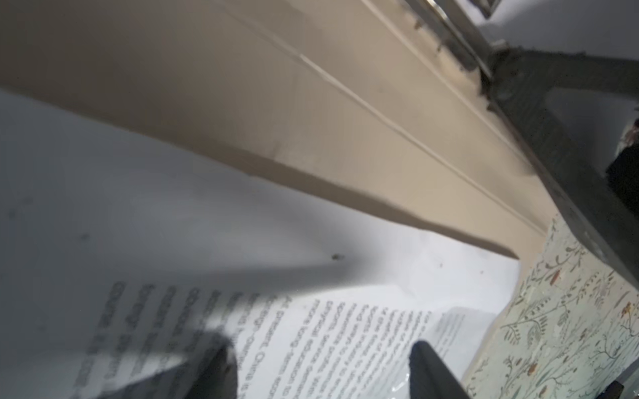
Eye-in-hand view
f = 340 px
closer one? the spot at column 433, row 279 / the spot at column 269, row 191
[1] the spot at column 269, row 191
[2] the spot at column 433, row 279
1
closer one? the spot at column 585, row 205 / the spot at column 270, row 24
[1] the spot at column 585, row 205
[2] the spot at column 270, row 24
2
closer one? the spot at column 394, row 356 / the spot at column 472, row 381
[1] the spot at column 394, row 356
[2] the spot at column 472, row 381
1
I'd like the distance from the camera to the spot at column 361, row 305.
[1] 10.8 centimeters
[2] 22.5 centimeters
1
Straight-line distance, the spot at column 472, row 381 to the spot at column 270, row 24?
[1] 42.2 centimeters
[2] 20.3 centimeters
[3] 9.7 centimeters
2
